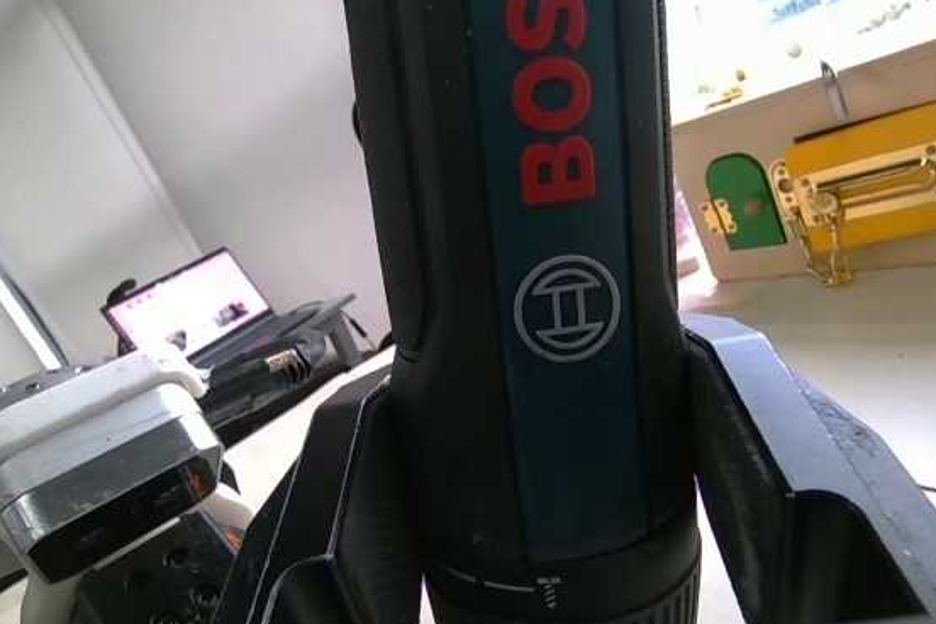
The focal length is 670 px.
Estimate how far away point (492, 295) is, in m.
0.07
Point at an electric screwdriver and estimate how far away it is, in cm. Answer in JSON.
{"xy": [507, 48], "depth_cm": 6.1}
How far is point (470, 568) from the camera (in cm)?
8.0
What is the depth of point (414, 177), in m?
0.07
